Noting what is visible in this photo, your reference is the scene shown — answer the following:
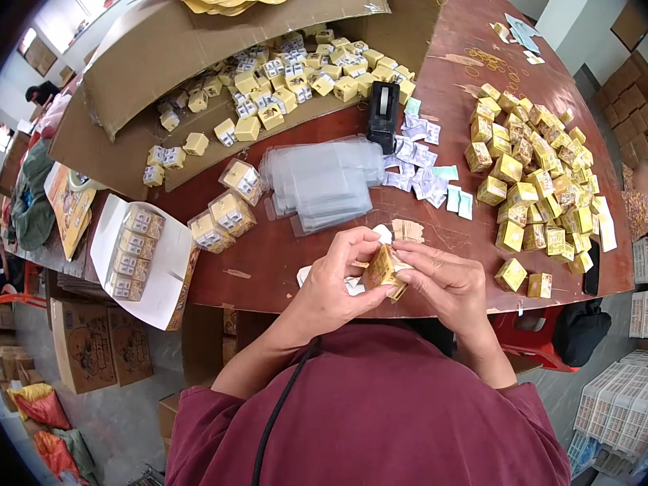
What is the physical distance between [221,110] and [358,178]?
1.302ft

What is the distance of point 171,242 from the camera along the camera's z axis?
0.465 m

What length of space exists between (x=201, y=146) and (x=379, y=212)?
0.411 meters

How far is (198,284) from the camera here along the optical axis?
17.96 inches

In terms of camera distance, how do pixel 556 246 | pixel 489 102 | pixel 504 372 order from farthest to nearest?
pixel 489 102, pixel 556 246, pixel 504 372

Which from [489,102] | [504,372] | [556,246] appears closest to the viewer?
[504,372]

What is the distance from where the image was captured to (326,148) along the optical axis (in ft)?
1.372

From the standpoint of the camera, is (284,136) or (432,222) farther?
(284,136)

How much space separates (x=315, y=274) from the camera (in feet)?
0.877

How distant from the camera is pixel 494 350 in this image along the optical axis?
24.3 cm

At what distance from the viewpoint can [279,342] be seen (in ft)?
0.907

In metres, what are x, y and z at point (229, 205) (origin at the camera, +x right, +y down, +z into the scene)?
(-0.158, -0.063, 0.393)

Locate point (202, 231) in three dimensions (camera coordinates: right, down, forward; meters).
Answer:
(-0.207, -0.020, 0.386)

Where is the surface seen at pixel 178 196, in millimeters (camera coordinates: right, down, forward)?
(-335, -106, 495)

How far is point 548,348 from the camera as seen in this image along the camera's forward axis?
49.7 cm

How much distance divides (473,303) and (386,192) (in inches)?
11.18

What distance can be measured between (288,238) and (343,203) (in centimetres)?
11.9

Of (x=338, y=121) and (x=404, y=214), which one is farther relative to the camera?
(x=338, y=121)

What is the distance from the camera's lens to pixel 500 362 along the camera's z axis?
24.9 cm

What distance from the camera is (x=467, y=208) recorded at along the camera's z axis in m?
0.429

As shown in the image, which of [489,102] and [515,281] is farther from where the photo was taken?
[489,102]

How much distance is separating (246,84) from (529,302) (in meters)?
0.768

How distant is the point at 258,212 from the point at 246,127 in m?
0.183
